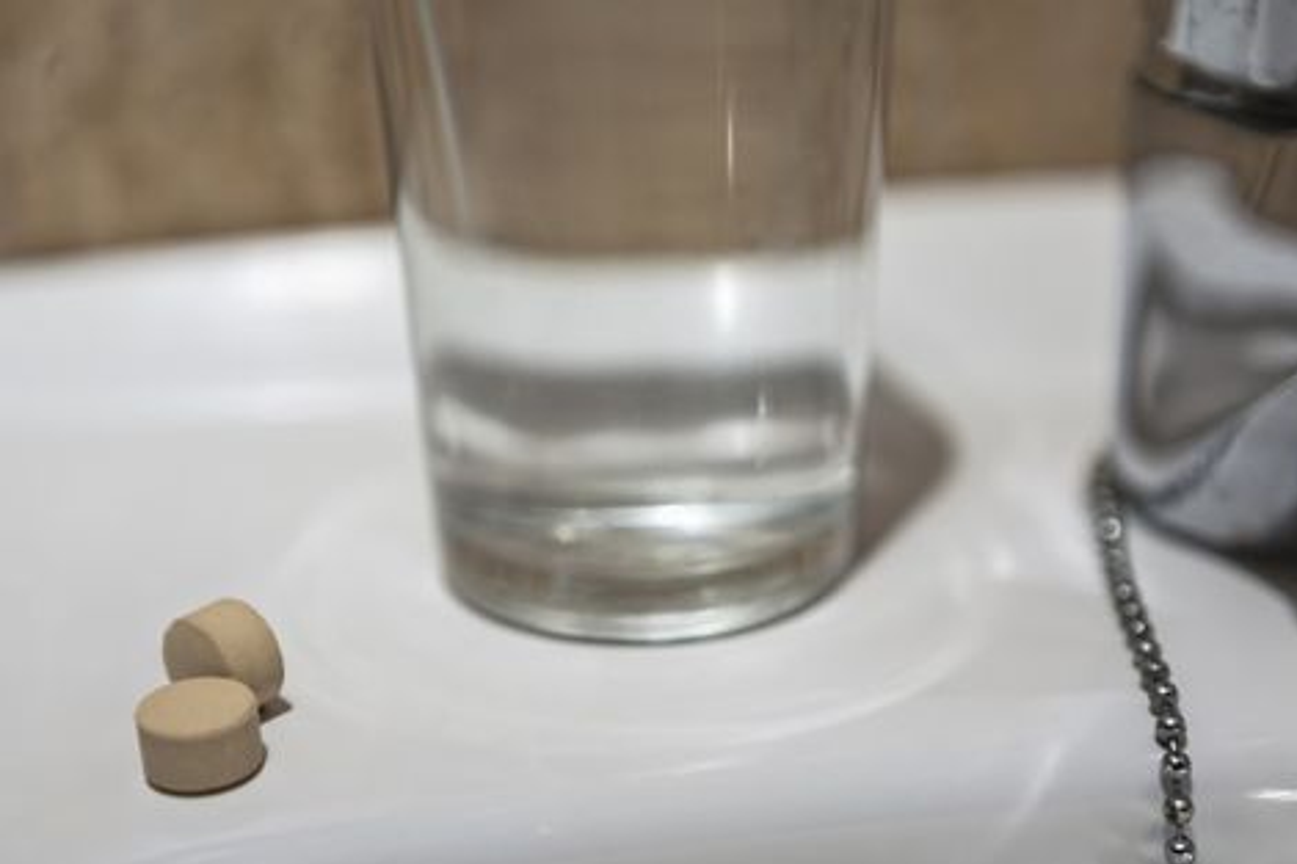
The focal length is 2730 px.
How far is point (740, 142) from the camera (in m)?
0.36
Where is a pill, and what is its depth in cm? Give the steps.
Location: (200, 735)
Edges: (142, 743), (260, 727)
Apparent size = √((260 − 142)² + (743 − 727)²) = 119 px
True size ≈ 1.4 cm
Distance = focal length × true size ÷ apparent size = 2730 × 1.4 ÷ 119 = 32.1 cm
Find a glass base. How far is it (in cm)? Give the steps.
Location: (647, 564)
Edges: (448, 575), (845, 558)
Apparent size = √((845 − 448)² + (575 − 558)²) = 397 px
True size ≈ 5.4 cm
Distance = focal length × true size ÷ apparent size = 2730 × 5.4 ÷ 397 = 37.1 cm
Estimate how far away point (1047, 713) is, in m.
0.35
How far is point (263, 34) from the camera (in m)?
0.43
